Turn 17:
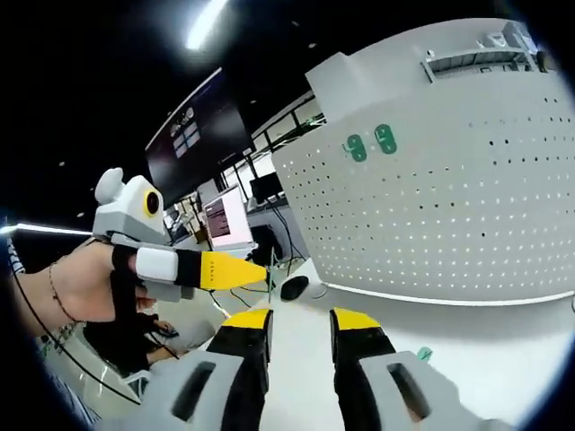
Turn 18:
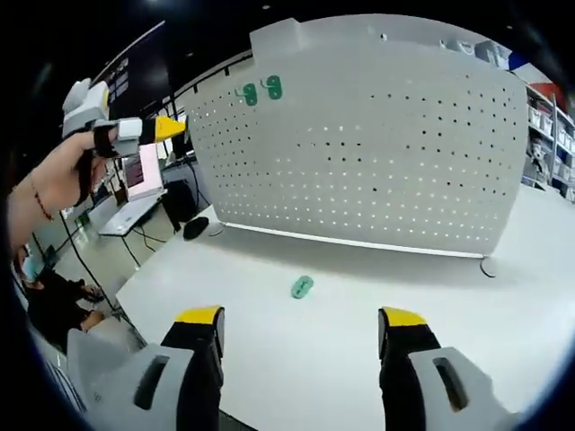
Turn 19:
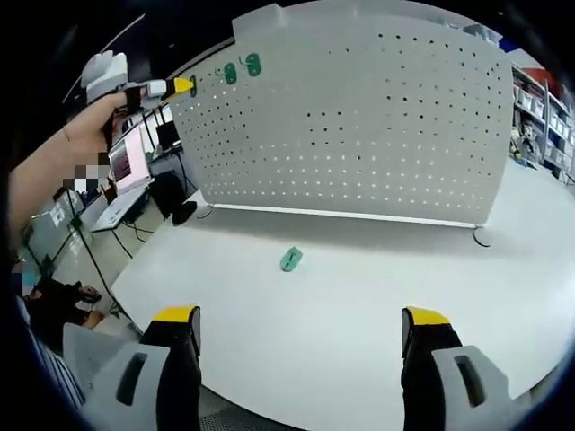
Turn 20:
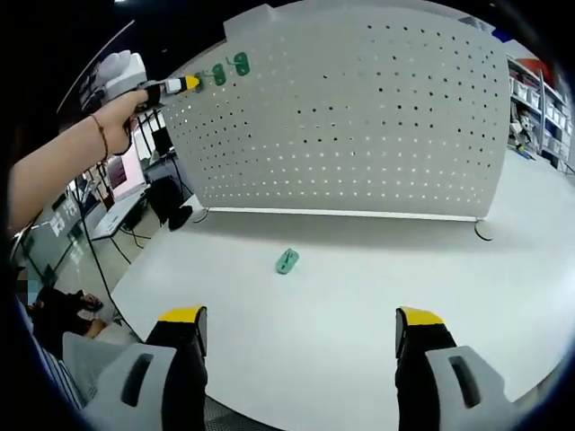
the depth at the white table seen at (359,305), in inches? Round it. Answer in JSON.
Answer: {"value_in": 9}
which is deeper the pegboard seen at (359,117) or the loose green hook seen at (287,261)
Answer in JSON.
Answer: {"value": "loose green hook"}
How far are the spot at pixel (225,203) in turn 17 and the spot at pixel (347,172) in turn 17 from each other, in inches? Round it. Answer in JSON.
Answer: {"value_in": 23}
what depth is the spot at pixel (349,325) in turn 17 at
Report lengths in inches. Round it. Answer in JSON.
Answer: {"value_in": 3}
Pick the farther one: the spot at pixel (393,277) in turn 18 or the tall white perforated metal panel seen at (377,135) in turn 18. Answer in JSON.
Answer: {"value": "spot at pixel (393,277) in turn 18"}
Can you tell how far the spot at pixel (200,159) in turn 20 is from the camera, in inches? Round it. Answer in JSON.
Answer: {"value_in": 15}
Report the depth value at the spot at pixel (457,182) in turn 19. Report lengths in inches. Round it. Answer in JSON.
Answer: {"value_in": 10}
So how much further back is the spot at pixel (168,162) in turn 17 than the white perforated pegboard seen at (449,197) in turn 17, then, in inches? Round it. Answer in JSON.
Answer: {"value_in": 18}
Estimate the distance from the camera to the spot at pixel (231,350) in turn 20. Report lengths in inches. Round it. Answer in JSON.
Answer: {"value_in": 8}
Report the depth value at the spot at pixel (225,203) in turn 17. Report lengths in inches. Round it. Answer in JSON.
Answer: {"value_in": 29}
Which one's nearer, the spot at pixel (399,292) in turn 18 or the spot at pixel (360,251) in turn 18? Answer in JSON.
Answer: {"value": "spot at pixel (399,292) in turn 18"}
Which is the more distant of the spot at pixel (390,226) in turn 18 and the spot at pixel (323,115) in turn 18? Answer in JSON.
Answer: {"value": "spot at pixel (390,226) in turn 18"}
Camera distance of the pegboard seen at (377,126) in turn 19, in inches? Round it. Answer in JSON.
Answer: {"value_in": 10}
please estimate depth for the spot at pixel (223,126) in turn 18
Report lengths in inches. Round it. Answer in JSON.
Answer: {"value_in": 13}
